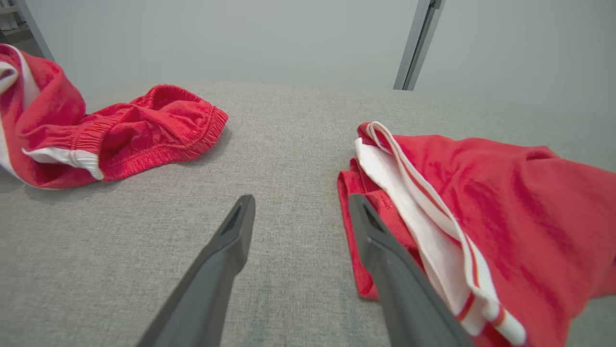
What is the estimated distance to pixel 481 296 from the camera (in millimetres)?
104

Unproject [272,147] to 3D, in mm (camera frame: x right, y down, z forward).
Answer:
(-33, -20, 237)

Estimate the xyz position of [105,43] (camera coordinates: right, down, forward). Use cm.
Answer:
(-49.0, -30.3, 55.7)

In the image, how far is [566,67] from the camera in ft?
2.033

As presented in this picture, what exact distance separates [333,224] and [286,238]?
0.117ft

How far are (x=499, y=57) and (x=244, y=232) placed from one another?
2.685 feet

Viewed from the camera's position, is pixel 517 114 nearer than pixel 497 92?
Yes

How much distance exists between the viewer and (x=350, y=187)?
179mm

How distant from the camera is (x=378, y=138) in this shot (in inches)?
7.62

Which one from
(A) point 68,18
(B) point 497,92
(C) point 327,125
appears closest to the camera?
(C) point 327,125

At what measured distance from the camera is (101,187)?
19.1cm

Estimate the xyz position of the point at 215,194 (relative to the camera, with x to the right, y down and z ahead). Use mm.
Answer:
(-72, 22, 189)

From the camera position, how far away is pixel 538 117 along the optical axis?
36.0cm

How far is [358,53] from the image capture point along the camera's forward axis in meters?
0.602

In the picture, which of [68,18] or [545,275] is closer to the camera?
[545,275]

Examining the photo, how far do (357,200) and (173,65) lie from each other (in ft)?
2.239

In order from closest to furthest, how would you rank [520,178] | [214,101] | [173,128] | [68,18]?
[520,178] → [173,128] → [214,101] → [68,18]

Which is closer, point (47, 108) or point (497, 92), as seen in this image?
point (47, 108)

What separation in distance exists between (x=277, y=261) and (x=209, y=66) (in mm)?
605

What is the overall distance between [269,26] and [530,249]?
2.006 feet

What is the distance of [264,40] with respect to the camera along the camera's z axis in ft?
1.887

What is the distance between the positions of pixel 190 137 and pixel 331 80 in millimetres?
521

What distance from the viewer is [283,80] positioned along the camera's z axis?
0.638m
